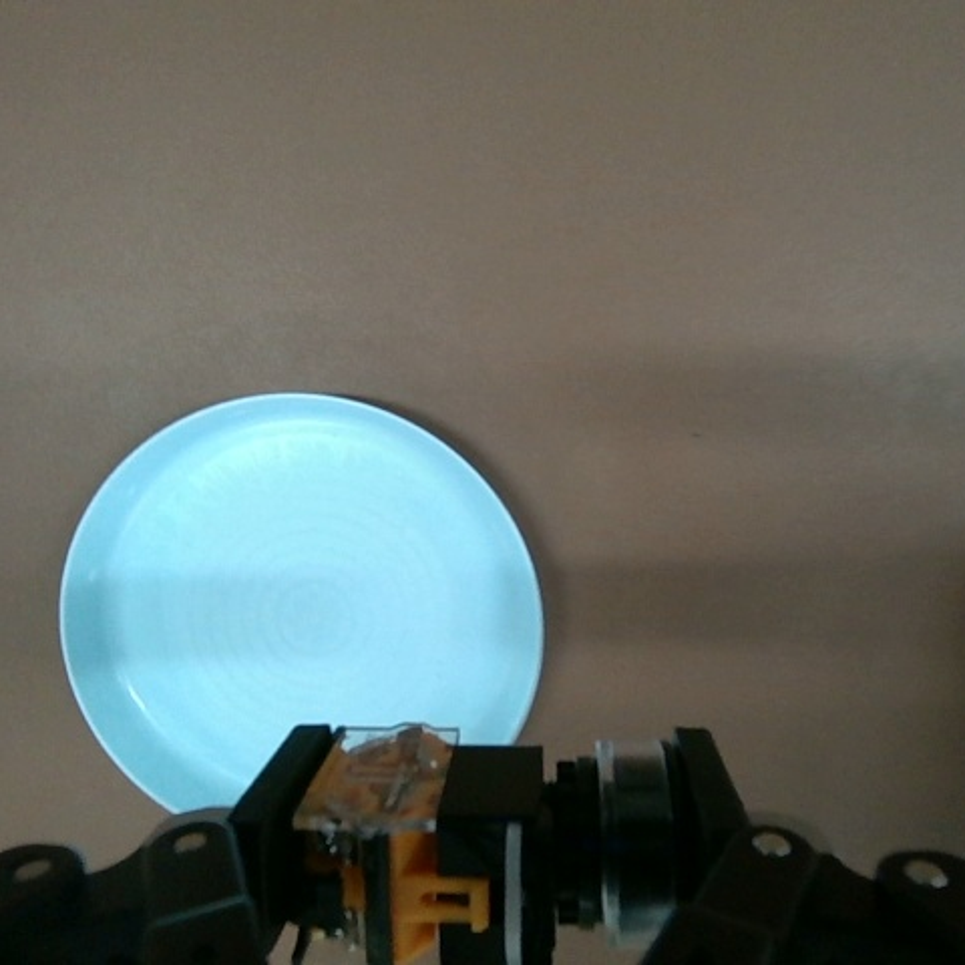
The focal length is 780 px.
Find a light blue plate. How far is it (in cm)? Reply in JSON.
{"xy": [294, 561], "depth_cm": 30.9}
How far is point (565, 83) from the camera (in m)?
0.293
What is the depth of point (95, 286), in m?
0.296
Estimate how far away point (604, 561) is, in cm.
32.3
